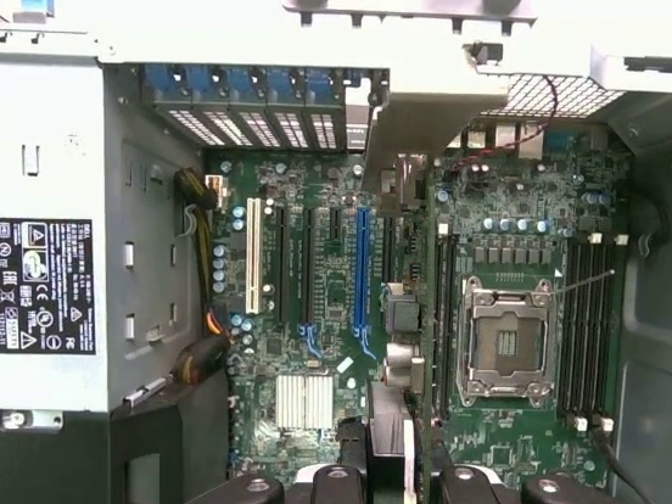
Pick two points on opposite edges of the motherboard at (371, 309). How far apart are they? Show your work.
Real span ≈ 31.3 cm
Edges: (219, 309), (619, 309)
Apparent span = 619 − 219 = 400 px
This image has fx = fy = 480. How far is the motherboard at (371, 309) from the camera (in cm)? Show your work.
Distance = focal length × real span / apparent span = 480 × 31.3 / 400 = 37.6 cm
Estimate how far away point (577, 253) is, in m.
0.371
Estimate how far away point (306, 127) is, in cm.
30.0
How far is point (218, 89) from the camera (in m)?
0.253
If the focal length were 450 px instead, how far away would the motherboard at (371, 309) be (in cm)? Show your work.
Distance = focal length × real span / apparent span = 450 × 31.3 / 400 = 35.2 cm
